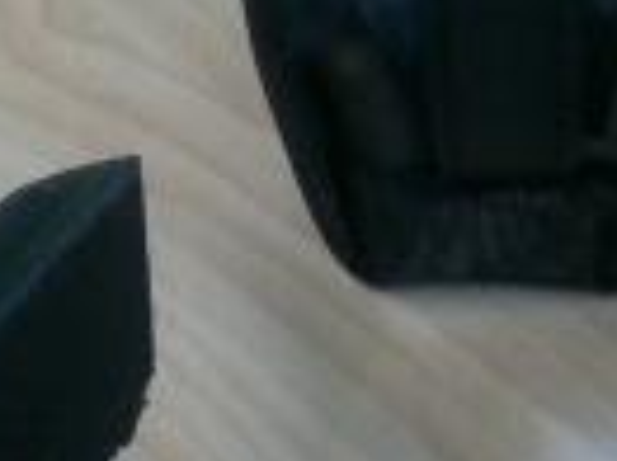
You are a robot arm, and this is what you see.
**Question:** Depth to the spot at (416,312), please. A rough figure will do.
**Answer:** 7 inches.

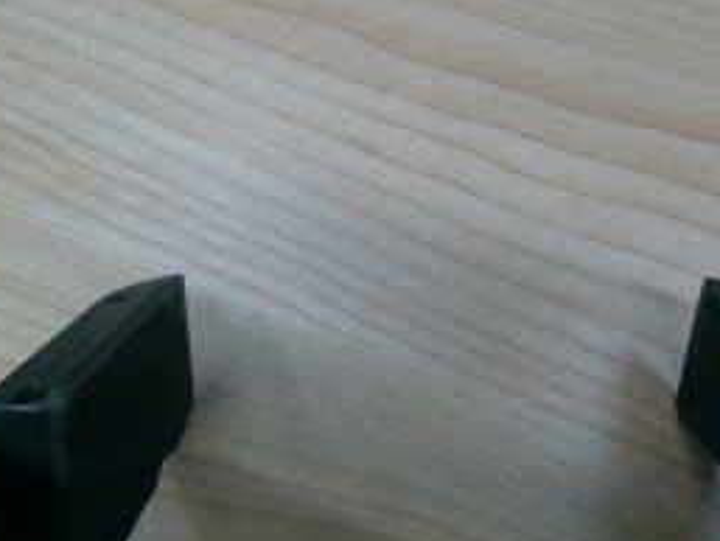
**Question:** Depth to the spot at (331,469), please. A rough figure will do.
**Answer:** 4 inches.

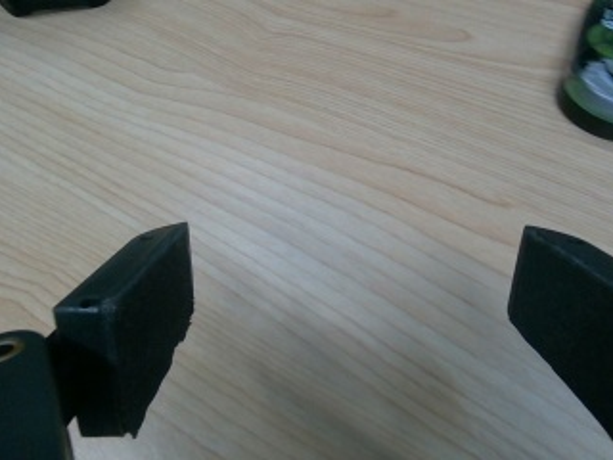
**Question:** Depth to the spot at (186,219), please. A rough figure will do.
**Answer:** 6 inches.

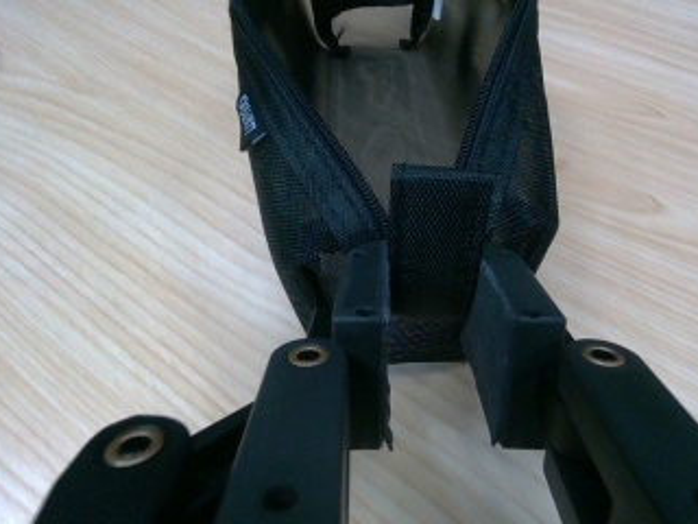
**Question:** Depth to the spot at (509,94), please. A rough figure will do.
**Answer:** 4 inches.

